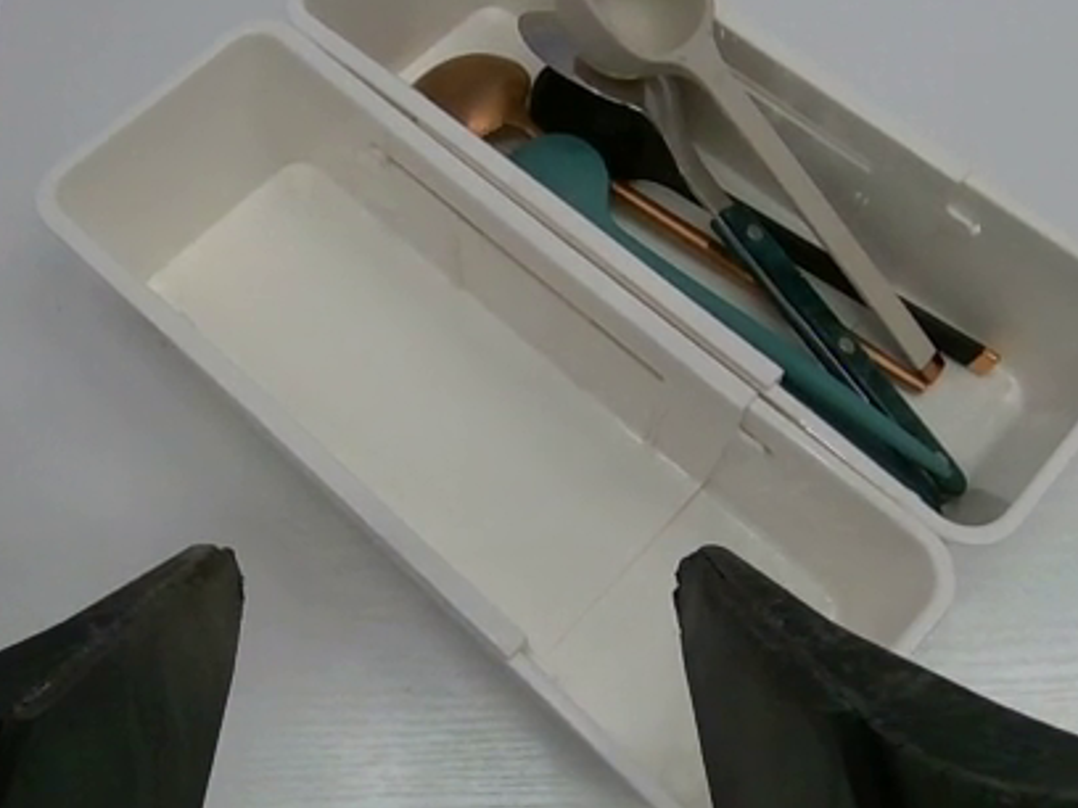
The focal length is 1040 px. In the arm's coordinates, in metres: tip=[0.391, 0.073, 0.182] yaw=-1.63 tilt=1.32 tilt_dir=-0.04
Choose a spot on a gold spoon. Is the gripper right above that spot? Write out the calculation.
Gold spoon: at (479, 91)
Spot straight below the gripper: (508, 744)
Gap right in the image: about -0.007 m
Gap up in the image: about 0.218 m
Image right, in the arm's axes = (cos(yaw), sin(yaw)) = (cos(-1.63), sin(-1.63)) = (-0.059, -0.998)
Image up, in the arm's axes = (-sin(yaw), cos(yaw)) = (0.998, -0.059)
Move = gap right * image right + gap up * image up = -0.007 * (-0.059, -0.998) + 0.218 * (0.998, -0.059) = (0.218, -0.006) m
Target = tip + move = (0.391, 0.073) + (0.218, -0.006) = (0.609, 0.067) m
Length of the move = sqrt(0.218^2 + (-0.006)^2) = 0.218 m
Lined up (within 0.02 m)? 0.218 >= 0.02, so no
